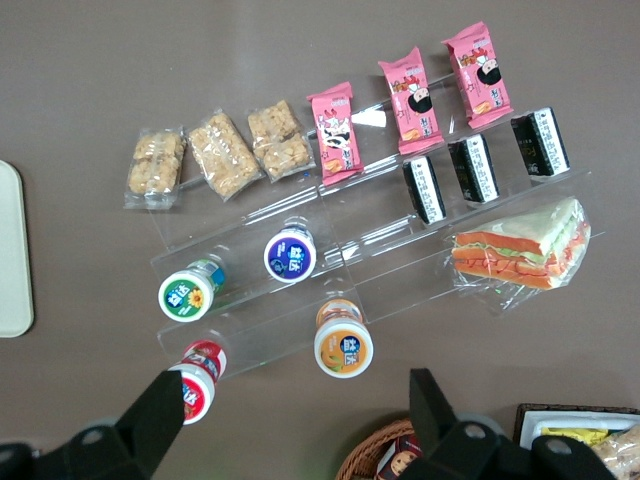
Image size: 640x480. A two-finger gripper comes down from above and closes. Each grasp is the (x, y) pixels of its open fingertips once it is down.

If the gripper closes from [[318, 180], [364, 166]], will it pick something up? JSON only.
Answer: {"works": false, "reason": "off_balance"}

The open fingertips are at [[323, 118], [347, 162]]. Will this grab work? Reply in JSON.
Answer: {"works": false, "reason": "too_narrow"}

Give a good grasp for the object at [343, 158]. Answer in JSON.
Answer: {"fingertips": [[310, 143], [359, 134]]}

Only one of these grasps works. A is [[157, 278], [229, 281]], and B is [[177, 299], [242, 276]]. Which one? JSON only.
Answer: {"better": "A", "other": "finger_hits_object"}

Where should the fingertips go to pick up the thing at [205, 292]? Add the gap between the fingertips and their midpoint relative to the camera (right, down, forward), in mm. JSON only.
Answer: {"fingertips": [[171, 265], [215, 315]], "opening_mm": 76, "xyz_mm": [-150, 57, 442]}

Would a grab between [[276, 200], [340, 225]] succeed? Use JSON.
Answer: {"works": false, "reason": "misses"}

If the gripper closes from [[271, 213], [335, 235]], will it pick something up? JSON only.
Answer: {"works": false, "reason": "slips"}

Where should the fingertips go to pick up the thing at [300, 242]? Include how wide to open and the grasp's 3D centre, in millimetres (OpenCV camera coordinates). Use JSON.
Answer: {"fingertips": [[260, 239], [323, 265]], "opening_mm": 76, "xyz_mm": [-36, 13, 437]}

